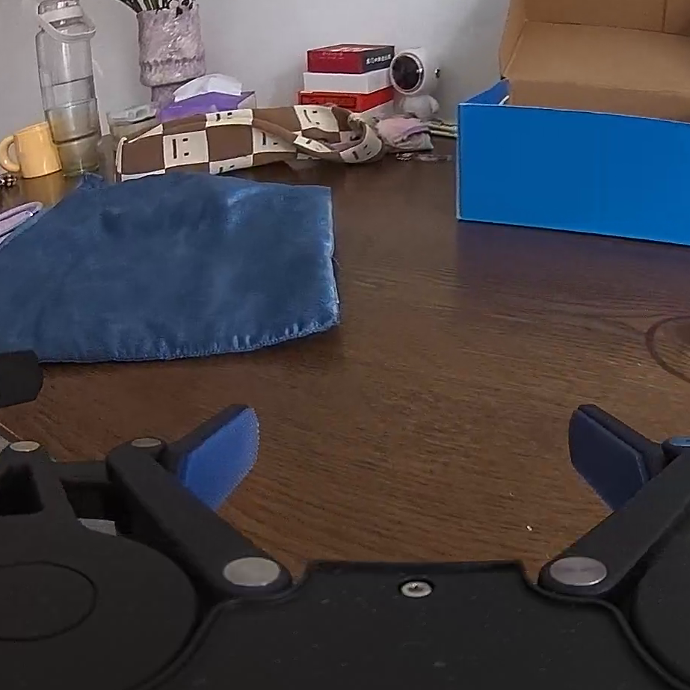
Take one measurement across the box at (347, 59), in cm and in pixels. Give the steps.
True size ≈ 13.0 cm
Edges: (307, 59), (392, 59)
Size in pixels = 392 - 307 = 85 px
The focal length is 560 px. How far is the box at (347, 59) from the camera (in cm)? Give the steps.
Depth = focal length · true size / size in pixels = 560 · 13.0 / 85 = 85.6 cm
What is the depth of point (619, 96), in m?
0.570
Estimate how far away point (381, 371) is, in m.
0.288
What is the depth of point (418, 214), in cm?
49.8
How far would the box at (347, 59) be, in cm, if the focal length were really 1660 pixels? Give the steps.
Depth = focal length · true size / size in pixels = 1660 · 13.0 / 85 = 253.9 cm
